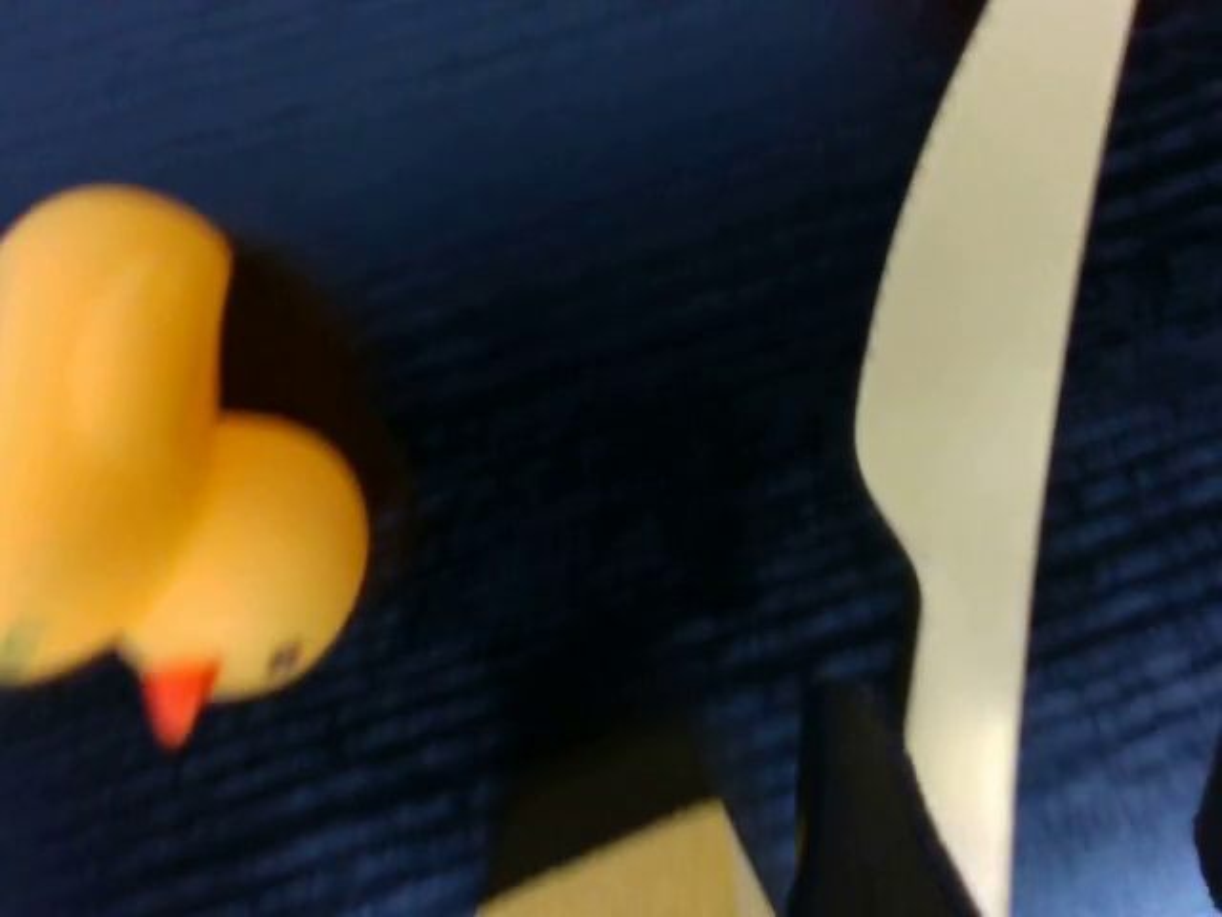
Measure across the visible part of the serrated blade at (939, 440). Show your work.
Real span ≈ 2.6 cm
Opposite edges: (856, 429), (1047, 456)
Span in the image = √((1047 - 856)² + (456 - 429)²) = 193 px
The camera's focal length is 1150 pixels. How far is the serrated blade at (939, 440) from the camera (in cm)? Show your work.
Distance = focal length · real span / span in the image = 1150 · 2.6 / 193 = 15.5 cm
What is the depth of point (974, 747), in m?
0.16
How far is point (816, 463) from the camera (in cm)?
15.9
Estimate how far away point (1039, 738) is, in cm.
16.2
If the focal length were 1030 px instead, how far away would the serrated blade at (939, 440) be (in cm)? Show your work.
Distance = focal length · real span / span in the image = 1030 · 2.6 / 193 = 13.9 cm
